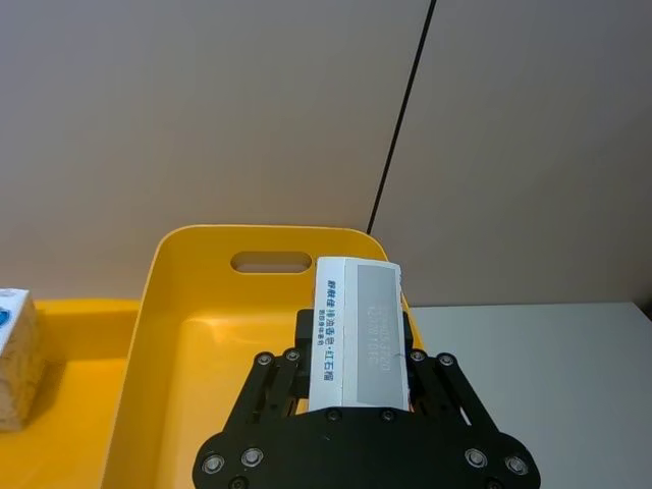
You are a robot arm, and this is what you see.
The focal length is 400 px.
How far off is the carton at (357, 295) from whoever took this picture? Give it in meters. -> 0.150 m.
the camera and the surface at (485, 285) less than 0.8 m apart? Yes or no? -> Yes.
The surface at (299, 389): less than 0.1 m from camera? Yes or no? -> No.
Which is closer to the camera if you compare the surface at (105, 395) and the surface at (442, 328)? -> The surface at (105, 395).
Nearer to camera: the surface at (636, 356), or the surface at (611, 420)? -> The surface at (611, 420).
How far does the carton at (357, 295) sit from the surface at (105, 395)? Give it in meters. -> 0.304 m.
